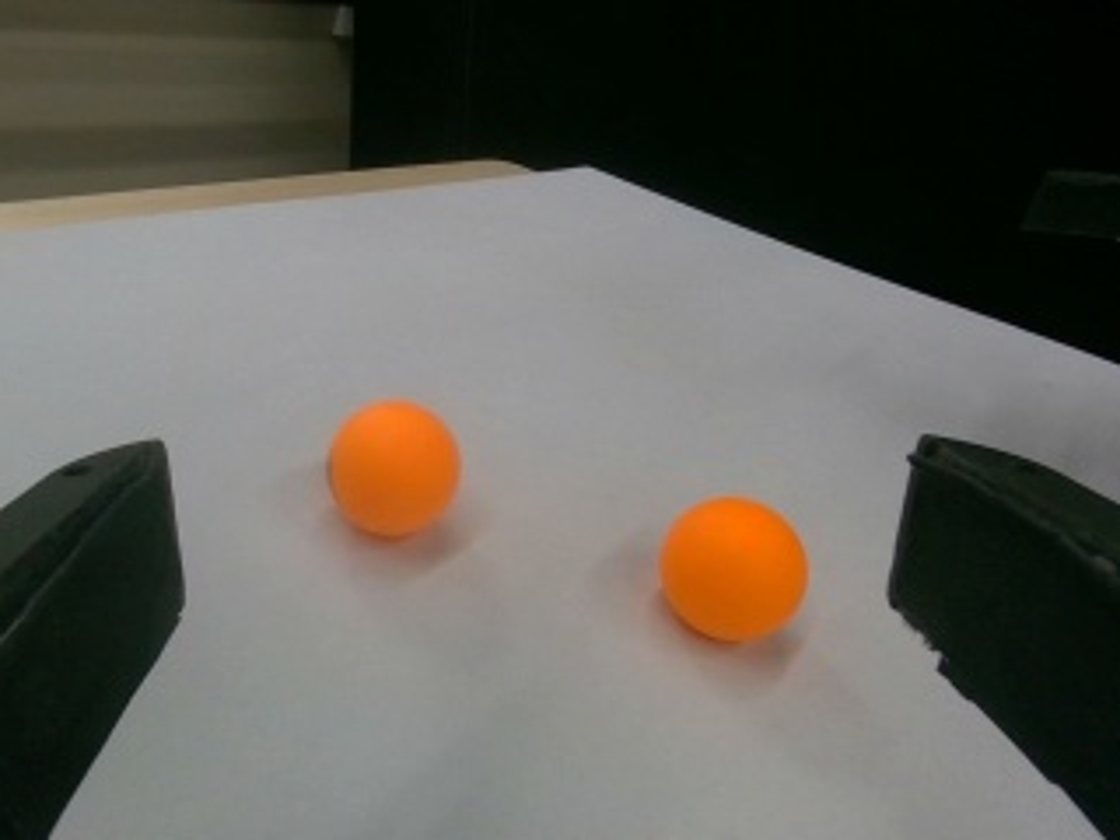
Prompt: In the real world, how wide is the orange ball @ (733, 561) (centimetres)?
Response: 3.8

